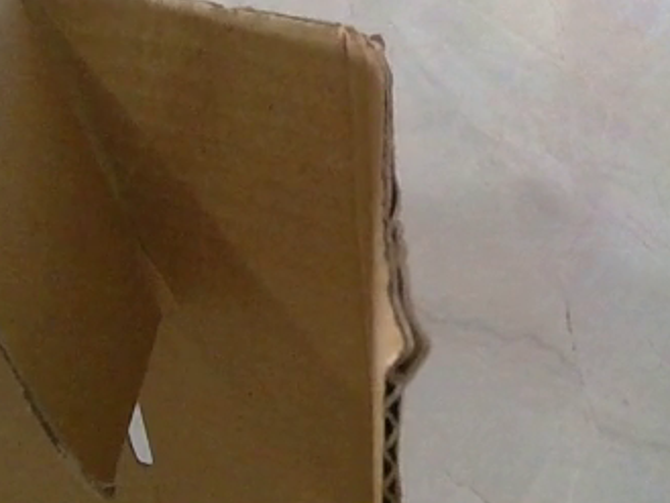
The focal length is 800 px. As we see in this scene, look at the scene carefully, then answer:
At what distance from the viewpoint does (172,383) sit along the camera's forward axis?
0.139m

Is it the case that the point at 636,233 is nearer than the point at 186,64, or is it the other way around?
the point at 186,64

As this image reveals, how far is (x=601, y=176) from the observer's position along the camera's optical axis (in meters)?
0.324

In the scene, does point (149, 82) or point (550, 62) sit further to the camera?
point (550, 62)

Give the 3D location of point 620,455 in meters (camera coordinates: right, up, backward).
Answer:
(0.083, -0.059, -0.227)

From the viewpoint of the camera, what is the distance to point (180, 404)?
0.460 feet

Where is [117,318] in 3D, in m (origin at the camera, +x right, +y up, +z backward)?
(-0.032, -0.010, -0.119)

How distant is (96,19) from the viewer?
104 mm

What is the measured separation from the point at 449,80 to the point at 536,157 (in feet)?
0.230

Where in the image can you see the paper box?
(41, 375)

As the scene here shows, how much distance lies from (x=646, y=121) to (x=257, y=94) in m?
0.302

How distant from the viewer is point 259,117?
0.309 feet

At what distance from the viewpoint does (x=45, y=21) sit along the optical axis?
0.107 metres

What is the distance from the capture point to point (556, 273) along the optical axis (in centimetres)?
28.3

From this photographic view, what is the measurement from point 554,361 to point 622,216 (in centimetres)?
8.2

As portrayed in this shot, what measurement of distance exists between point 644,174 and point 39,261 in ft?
0.911

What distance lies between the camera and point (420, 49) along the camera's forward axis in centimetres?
40.2

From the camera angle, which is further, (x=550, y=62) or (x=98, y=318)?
(x=550, y=62)
